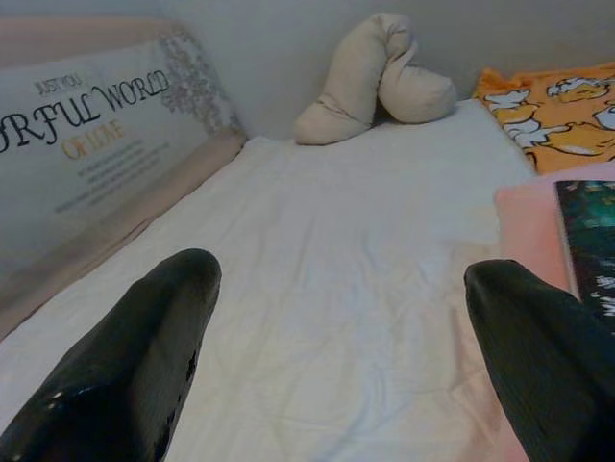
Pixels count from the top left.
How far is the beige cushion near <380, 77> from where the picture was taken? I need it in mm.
1089 millimetres
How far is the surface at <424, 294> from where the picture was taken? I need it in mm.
447 millimetres
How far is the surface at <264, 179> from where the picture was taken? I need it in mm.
982 millimetres
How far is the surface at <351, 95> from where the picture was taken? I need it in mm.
1102 millimetres
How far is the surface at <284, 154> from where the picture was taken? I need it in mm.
1158 millimetres
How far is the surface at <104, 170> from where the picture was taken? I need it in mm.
859 millimetres
